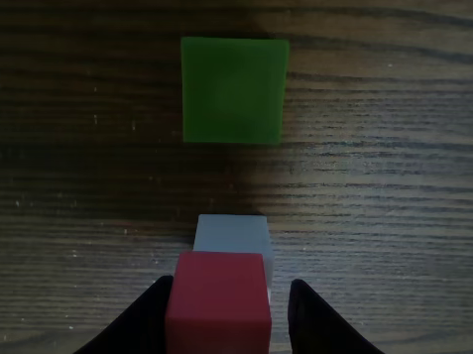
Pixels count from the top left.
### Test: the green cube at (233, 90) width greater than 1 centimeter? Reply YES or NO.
YES

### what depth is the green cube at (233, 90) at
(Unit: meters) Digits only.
0.085

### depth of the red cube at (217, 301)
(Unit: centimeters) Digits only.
8.1

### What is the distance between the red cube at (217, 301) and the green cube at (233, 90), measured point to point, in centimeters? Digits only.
5.4

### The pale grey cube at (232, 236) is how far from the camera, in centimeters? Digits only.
11.1

